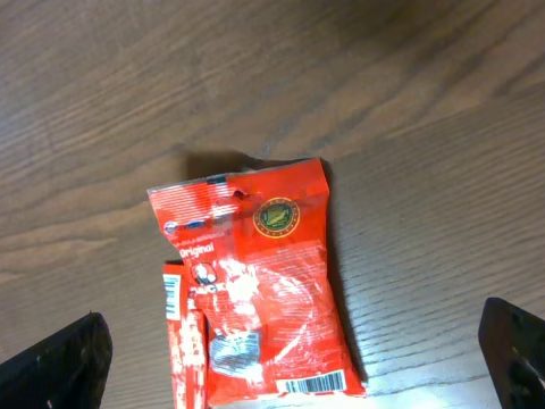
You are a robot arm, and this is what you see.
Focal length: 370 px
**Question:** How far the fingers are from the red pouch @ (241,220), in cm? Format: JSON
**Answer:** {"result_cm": 14}

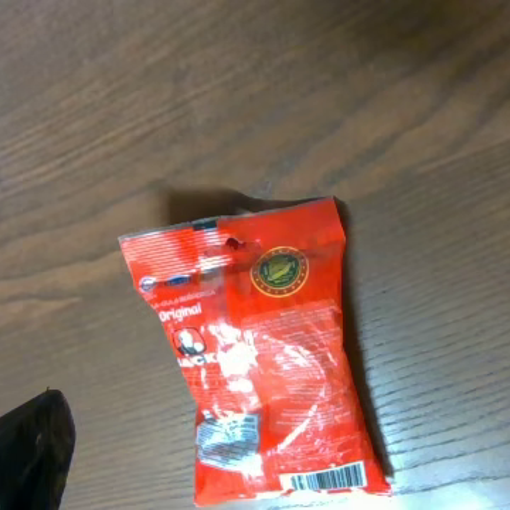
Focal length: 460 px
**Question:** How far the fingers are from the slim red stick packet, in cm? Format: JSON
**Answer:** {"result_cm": 14}

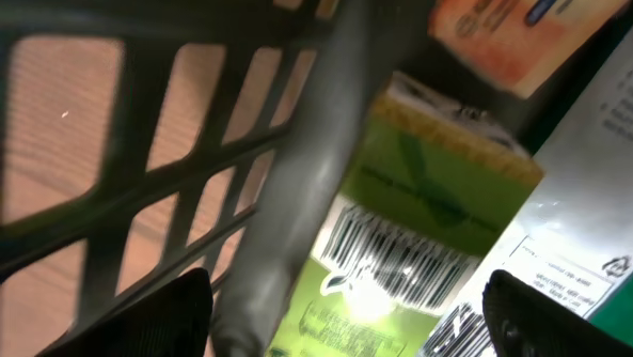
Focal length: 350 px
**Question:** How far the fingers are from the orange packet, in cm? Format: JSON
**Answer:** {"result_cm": 8}

